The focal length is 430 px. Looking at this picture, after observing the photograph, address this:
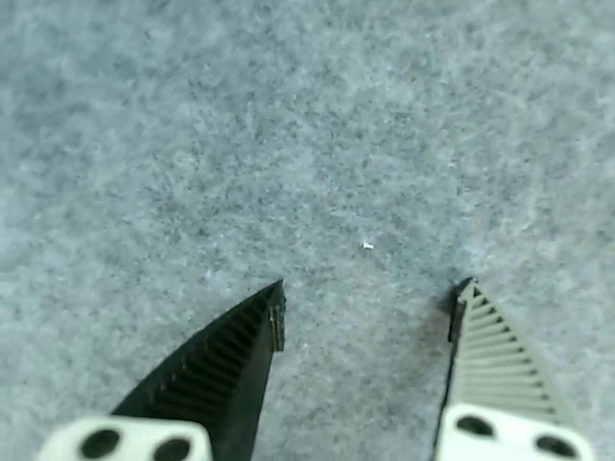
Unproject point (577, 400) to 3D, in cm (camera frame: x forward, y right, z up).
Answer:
(13.1, 8.1, -5.1)

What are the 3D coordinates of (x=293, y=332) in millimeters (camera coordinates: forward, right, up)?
(125, -4, -29)

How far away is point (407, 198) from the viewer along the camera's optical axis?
110 mm

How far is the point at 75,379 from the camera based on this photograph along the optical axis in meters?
0.134

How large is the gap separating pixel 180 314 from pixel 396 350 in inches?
2.49

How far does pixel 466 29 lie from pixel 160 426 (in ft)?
0.329

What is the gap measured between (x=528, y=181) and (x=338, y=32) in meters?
0.058

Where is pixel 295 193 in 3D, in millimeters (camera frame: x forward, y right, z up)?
(111, -3, 10)

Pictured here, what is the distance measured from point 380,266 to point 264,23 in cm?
6.6

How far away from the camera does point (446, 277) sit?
118 mm

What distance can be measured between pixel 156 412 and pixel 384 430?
8.2 centimetres

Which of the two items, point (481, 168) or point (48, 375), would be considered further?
point (48, 375)

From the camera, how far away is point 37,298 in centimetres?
12.4

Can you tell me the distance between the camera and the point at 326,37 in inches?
3.82

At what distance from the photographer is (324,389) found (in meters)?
0.133

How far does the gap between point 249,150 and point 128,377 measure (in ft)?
0.265

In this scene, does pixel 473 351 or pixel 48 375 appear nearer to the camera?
pixel 473 351

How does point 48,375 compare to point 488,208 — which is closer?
point 488,208

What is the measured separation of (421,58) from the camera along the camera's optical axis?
98mm

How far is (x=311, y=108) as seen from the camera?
0.103 meters

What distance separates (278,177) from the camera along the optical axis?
0.358 feet
